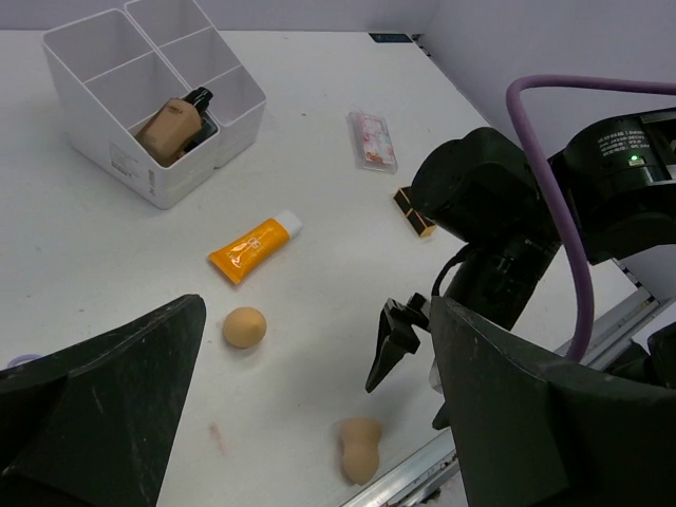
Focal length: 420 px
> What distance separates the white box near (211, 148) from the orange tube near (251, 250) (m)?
Just about 0.129m.
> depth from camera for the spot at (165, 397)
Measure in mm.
It's 118mm away.
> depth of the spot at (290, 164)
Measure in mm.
It's 579mm away.
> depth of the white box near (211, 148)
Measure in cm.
47.8cm or so.
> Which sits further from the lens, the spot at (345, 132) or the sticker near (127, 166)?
That's the spot at (345, 132).
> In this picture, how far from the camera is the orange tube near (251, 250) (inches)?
The orange tube near (251, 250) sits about 18.2in away.
